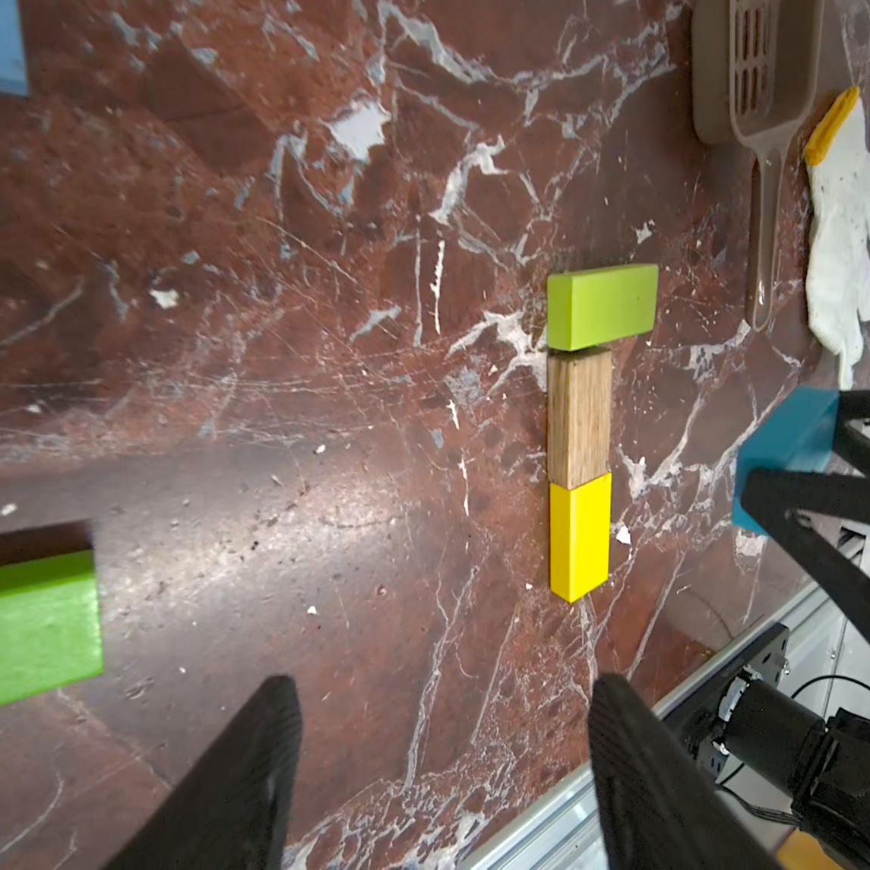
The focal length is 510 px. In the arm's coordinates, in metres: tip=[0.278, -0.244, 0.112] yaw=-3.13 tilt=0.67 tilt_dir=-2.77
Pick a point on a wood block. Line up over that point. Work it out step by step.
Wood block: pixel (577, 435)
Going straight down, the gripper lands at: (269, 510)
Gap right in the image ≈ 0.137 m
Gap up in the image ≈ 0.004 m
Image right, in the arm's axes = (cos(yaw), sin(yaw)) = (cos(-3.13), sin(-3.13)) = (-1.000, -0.012)
Image up, in the arm's axes = (-sin(yaw), cos(yaw)) = (0.012, -1.000)
Move = gap right × image right + gap up × image up = 0.137 × (-1.000, -0.012) + 0.004 × (0.012, -1.000) = (-0.137, -0.006) m
Target = tip + move = (0.278, -0.244) + (-0.137, -0.006) = (0.141, -0.250) m
Length of the move = √((-0.137)² + (-0.006)²) = 0.137 m
Lined up already (within 0.02 m)? 0.137 ≥ 0.02, so no
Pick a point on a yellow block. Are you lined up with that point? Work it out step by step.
Yellow block: pixel (577, 507)
Going straight down, the gripper lands at: (269, 510)
Gap right in the image ≈ 0.141 m
Gap up in the image ≈ -0.031 m
Image right, in the arm's axes = (cos(yaw), sin(yaw)) = (cos(-3.13), sin(-3.13)) = (-1.000, -0.012)
Image up, in the arm's axes = (-sin(yaw), cos(yaw)) = (0.012, -1.000)
Move = gap right × image right + gap up × image up = 0.141 × (-1.000, -0.012) + (-0.031) × (0.012, -1.000) = (-0.141, 0.029) m
Target = tip + move = (0.278, -0.244) + (-0.141, 0.029) = (0.137, -0.215) m
Length of the move = √((-0.141)² + 0.029²) = 0.144 m
Lined up (within 0.02 m)? 0.144 ≥ 0.02, so no
